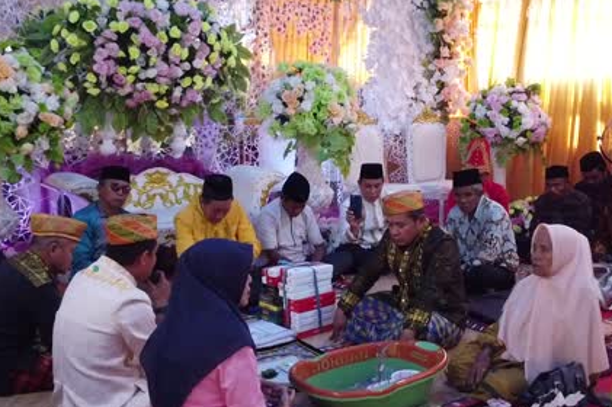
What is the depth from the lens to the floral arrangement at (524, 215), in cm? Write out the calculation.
Opposite edges: (526, 197), (518, 235)
Physical size parallel to the image plane ≈ 35.6 cm
Apparent size = √((526 − 518)² + (235 − 197)²) = 39 px
Focal length ≈ 730 px
Distance = focal length × physical size ÷ apparent size = 730 × 35.6 ÷ 39 = 666.4 cm
